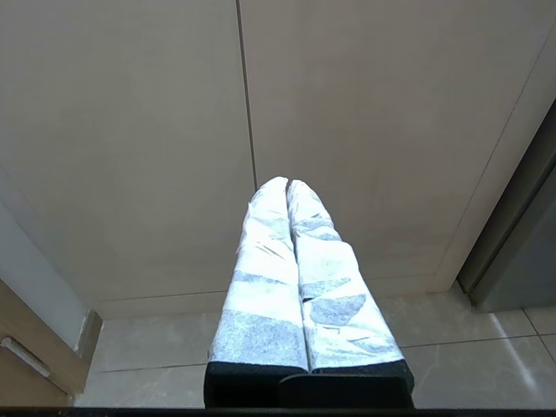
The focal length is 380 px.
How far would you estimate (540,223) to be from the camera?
0.841 meters

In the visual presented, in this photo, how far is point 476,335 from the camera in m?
1.094

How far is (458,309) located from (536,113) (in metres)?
0.622

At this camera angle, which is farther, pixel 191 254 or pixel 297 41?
pixel 191 254

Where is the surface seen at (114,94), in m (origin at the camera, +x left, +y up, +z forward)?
(0.270, 0.189, 0.605)

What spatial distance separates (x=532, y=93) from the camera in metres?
0.712

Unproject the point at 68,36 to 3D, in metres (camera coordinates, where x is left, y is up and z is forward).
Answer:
(0.307, 0.252, 0.531)

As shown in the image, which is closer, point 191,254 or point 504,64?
point 504,64

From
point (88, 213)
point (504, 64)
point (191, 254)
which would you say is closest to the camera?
point (504, 64)

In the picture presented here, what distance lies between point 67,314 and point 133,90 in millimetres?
717

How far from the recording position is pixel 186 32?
1.800 ft

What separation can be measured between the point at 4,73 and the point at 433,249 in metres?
1.021

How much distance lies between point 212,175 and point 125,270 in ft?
1.344

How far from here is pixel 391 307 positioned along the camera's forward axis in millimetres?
1148

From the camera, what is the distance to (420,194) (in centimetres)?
86.9

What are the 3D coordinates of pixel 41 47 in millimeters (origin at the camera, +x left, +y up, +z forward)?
(353, 241, 540)

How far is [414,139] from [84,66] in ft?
1.965

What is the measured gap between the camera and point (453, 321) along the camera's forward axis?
1.118m

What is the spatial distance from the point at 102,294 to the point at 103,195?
41.1 cm

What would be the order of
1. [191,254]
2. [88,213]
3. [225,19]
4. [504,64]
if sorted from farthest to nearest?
[191,254], [88,213], [504,64], [225,19]

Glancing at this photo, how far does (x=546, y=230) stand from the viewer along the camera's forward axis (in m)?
0.863

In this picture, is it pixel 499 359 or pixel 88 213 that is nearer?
pixel 88 213

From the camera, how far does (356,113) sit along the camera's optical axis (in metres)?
0.687
